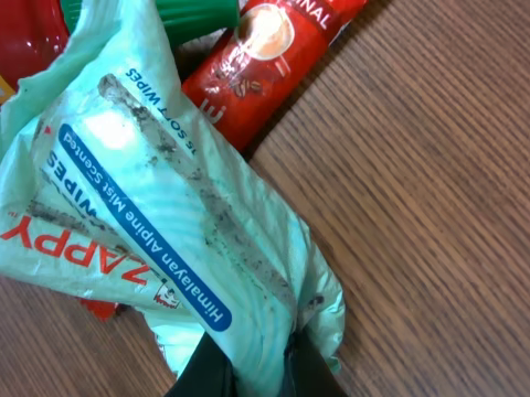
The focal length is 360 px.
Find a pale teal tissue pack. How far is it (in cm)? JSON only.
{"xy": [102, 202], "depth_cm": 6.6}
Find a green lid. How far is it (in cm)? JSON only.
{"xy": [192, 17], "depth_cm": 9.5}
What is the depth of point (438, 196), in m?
0.107
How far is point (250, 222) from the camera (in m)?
0.075
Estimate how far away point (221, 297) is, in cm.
6.7
